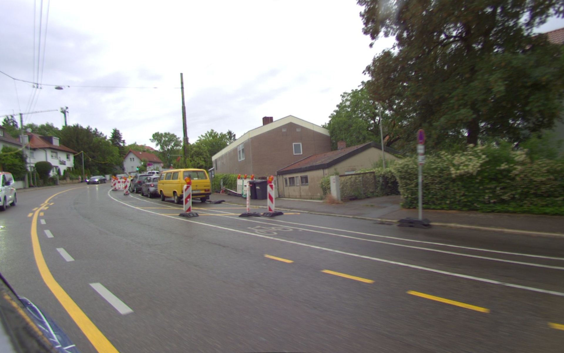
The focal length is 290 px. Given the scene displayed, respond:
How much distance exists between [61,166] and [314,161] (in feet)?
168

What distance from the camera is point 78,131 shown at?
215 ft

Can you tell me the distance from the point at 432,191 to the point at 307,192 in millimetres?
19204

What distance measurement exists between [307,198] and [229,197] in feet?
39.1

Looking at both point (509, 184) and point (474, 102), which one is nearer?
point (509, 184)

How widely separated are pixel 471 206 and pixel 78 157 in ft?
238

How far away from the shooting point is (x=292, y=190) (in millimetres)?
32297

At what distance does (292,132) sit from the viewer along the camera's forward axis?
37201 mm

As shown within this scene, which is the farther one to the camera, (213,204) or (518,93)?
(213,204)

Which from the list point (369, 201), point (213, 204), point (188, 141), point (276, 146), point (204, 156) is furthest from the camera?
point (204, 156)

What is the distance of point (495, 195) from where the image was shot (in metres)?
8.93

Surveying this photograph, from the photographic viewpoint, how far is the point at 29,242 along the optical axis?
778 cm

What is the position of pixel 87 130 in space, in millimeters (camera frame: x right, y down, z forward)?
(-42364, -9786, 65344)

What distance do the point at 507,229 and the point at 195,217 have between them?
9.83 metres

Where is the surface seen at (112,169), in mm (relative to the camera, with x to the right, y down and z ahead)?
(-41365, -1527, 73271)

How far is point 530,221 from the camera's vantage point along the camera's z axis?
320 inches

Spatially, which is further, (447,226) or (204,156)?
(204,156)

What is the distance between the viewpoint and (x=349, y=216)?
10.8 meters

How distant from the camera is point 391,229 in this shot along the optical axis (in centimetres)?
861

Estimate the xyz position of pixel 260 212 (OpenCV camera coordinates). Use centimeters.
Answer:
(-75, 159, 1287)

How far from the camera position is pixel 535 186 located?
27.2 feet

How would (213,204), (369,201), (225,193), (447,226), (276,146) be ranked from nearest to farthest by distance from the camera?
(447,226)
(369,201)
(213,204)
(225,193)
(276,146)

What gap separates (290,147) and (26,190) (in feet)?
117
